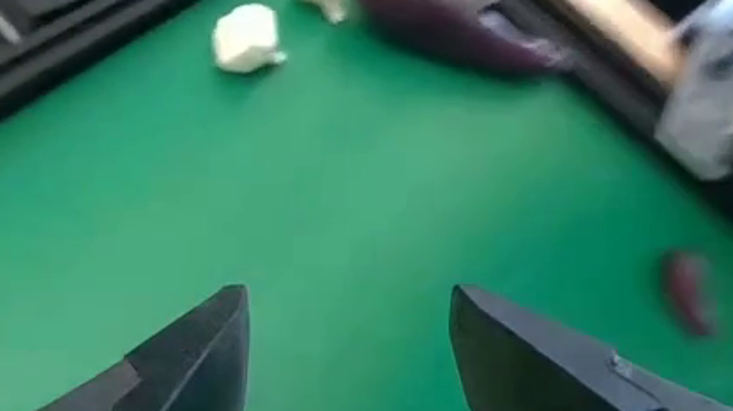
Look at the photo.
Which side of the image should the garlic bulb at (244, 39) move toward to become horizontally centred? Right.
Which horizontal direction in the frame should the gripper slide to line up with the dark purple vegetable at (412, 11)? Right.
